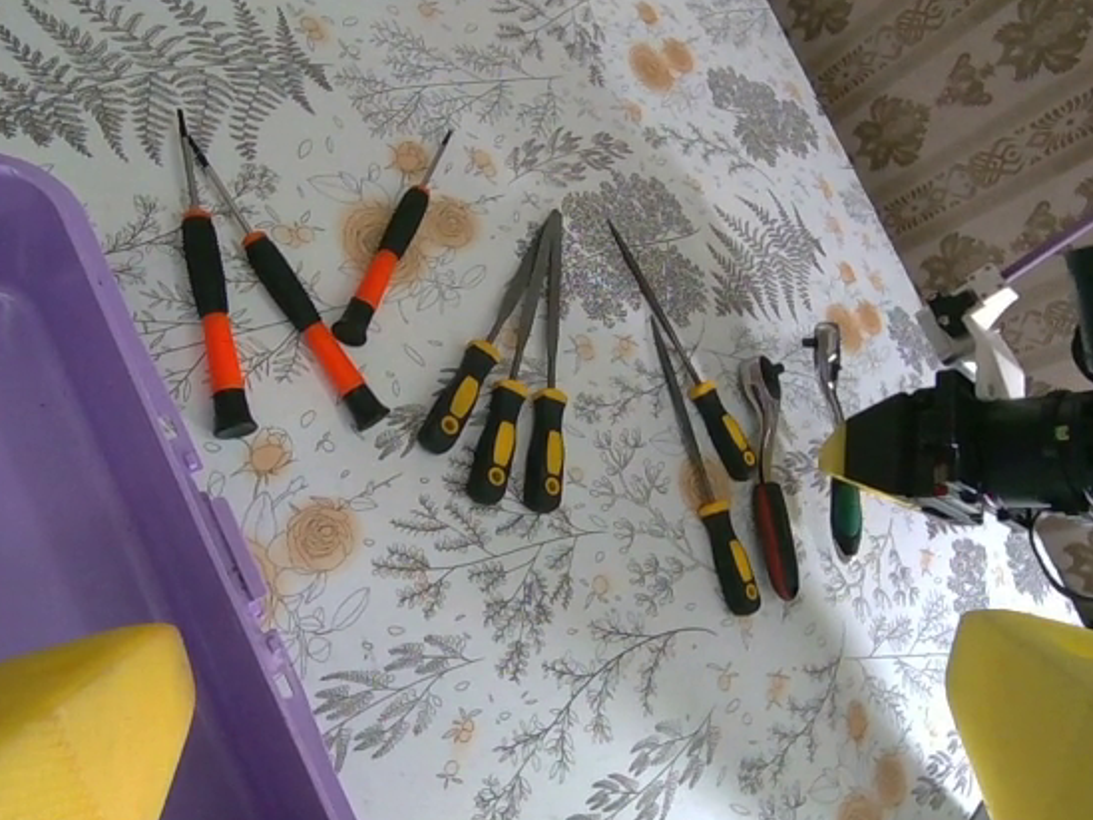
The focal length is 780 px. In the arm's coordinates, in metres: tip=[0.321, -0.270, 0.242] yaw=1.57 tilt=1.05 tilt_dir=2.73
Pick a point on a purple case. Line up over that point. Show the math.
Purple case: pixel (62, 526)
Where the gripper would land: (190, 728)
Error right in the image ≈ -0.052 m
Error up in the image ≈ 0.061 m
Image right, in the arm's axes = (cos(yaw), sin(yaw)) = (cos(1.57), sin(1.57)) = (0.001, 1.000)
Image up, in the arm's axes = (-sin(yaw), cos(yaw)) = (-1.000, 0.001)
Move = error right · image right + error up · image up = -0.052 · (0.001, 1.000) + 0.061 · (-1.000, 0.001) = (-0.061, -0.052) m
New position = tip + move = (0.321, -0.270) + (-0.061, -0.052) = (0.260, -0.322) m
Length of the move = √((-0.061)² + (-0.052)²) = 0.080 m
Lined up to begin with (within 0.02 m)? 0.080 ≥ 0.02, so no
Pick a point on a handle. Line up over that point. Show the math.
Handle: pixel (456, 401)
Where the gripper would land: (190, 728)
Error right in the image ≈ 0.085 m
Error up in the image ≈ 0.135 m
Image right, in the arm's axes = (cos(yaw), sin(yaw)) = (cos(1.57), sin(1.57)) = (0.001, 1.000)
Image up, in the arm's axes = (-sin(yaw), cos(yaw)) = (-1.000, 0.001)
Move = error right · image right + error up · image up = 0.085 · (0.001, 1.000) + 0.135 · (-1.000, 0.001) = (-0.135, 0.085) m
New position = tip + move = (0.321, -0.270) + (-0.135, 0.085) = (0.186, -0.185) m
Length of the move = √((-0.135)² + 0.085²) = 0.160 m
Lined up to begin with (within 0.02 m)? 0.160 ≥ 0.02, so no
